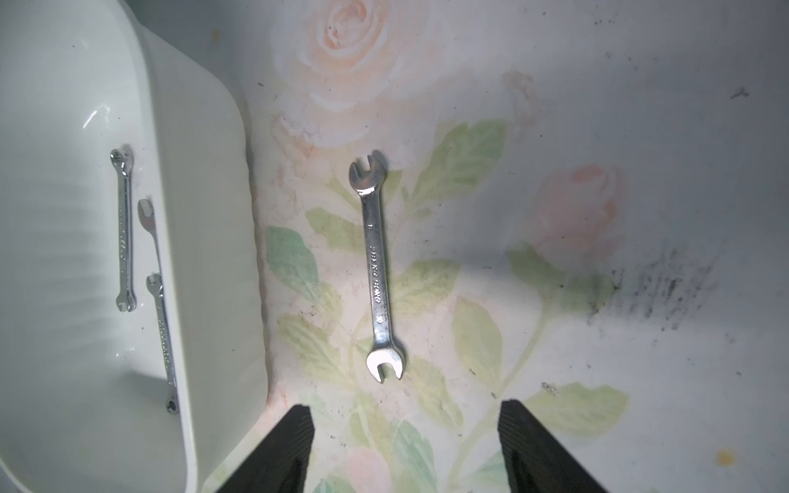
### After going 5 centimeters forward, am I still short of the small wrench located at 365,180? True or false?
true

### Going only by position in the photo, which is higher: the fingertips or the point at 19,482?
the fingertips

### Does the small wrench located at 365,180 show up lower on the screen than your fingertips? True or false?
false

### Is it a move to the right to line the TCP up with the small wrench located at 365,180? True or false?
false

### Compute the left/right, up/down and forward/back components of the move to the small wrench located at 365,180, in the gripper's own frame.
1.8 centimeters left, 5.2 centimeters up, 9.1 centimeters forward

